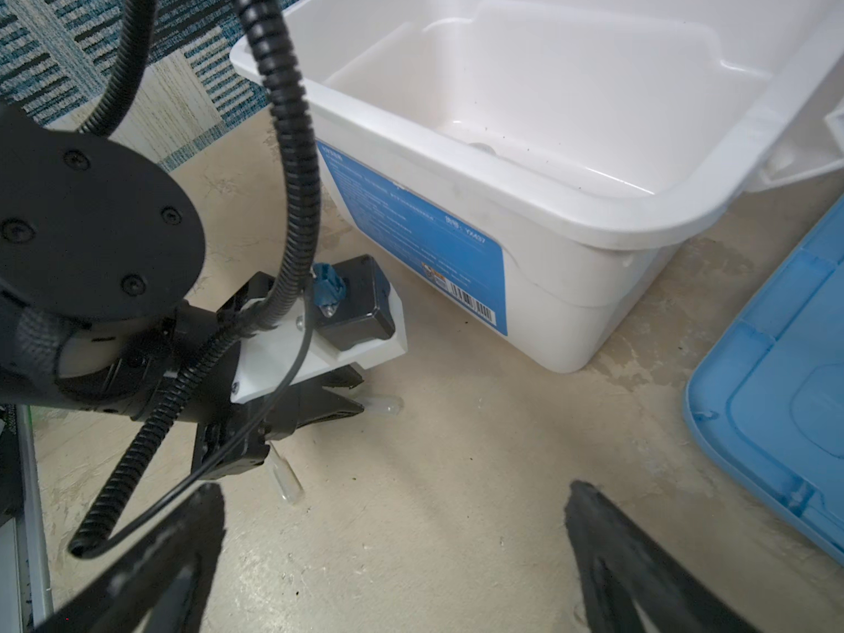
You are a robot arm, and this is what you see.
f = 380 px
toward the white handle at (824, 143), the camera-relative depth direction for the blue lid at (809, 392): closer
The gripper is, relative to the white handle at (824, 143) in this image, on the left.
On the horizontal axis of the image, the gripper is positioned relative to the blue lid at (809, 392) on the left.
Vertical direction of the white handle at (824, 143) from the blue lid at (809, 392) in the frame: up
